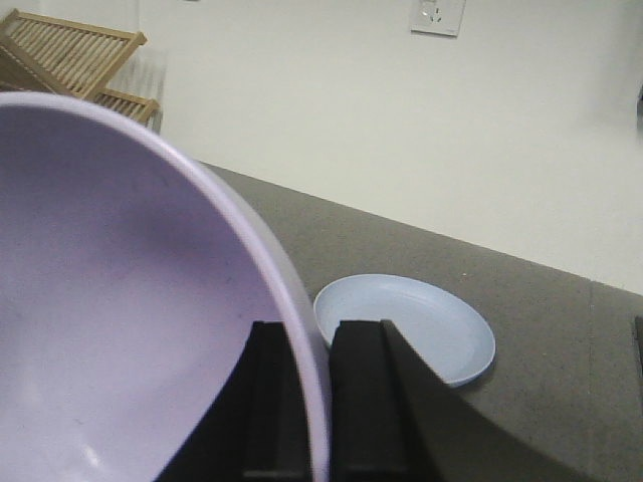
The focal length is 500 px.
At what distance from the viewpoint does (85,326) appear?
0.510 ft

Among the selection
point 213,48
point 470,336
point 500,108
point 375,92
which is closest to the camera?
point 470,336

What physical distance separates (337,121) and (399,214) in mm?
226

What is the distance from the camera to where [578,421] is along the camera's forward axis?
533mm

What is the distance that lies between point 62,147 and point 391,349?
90 millimetres

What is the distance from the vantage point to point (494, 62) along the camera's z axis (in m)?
0.848

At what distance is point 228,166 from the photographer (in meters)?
1.164

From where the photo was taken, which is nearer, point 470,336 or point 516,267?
point 470,336

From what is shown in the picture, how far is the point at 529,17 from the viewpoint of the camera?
80.8 cm

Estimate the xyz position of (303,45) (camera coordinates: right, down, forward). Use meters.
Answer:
(-0.039, -0.358, 0.997)

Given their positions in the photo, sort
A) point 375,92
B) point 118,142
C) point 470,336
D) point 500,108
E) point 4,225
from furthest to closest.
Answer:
point 375,92, point 500,108, point 470,336, point 4,225, point 118,142

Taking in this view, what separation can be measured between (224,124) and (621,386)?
895 millimetres

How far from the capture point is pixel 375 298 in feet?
2.203

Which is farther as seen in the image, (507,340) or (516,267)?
(516,267)

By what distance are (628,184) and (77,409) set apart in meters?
0.869

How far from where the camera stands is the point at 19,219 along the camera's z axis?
0.141 meters

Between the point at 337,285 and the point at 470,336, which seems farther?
the point at 337,285

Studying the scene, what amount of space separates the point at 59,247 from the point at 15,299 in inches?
0.87

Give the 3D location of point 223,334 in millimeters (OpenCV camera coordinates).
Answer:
(-29, 32, 145)

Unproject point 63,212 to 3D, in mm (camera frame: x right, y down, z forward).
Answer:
(-73, -4, 141)

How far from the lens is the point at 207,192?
93 millimetres

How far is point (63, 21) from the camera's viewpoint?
3.858ft

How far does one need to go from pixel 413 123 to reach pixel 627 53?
1.133 ft
